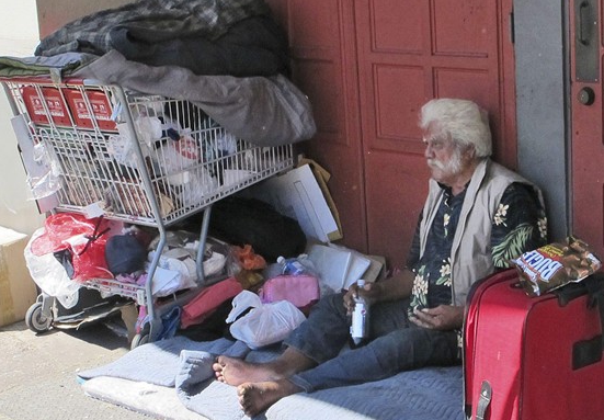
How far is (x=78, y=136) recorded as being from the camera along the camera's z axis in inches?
203

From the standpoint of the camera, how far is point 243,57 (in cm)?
529

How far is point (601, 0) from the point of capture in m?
4.35

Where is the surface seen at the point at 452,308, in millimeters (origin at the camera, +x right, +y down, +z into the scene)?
(591, 388, 4511)

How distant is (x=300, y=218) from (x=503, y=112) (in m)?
1.40

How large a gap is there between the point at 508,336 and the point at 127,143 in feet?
6.78

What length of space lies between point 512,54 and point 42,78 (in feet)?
6.74

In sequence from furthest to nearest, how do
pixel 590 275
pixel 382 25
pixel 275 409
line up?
pixel 382 25 > pixel 275 409 > pixel 590 275

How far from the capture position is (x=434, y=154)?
15.2 ft

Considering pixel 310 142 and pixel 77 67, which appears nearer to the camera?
pixel 77 67

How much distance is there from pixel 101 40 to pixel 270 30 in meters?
0.91

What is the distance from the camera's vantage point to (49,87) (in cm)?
517

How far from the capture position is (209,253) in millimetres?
5438

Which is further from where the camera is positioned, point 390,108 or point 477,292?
point 390,108

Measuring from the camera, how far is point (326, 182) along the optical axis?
577 cm

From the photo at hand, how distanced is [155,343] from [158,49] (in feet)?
4.30

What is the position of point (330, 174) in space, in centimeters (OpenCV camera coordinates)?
(14, -18, 576)

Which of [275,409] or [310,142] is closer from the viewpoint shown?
[275,409]

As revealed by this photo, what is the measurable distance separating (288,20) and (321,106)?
459mm

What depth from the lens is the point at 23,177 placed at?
6.44 metres

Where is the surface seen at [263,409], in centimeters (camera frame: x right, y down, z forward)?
(-15, 78, 448)

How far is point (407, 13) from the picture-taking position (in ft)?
16.8

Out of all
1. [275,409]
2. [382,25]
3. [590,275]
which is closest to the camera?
[590,275]
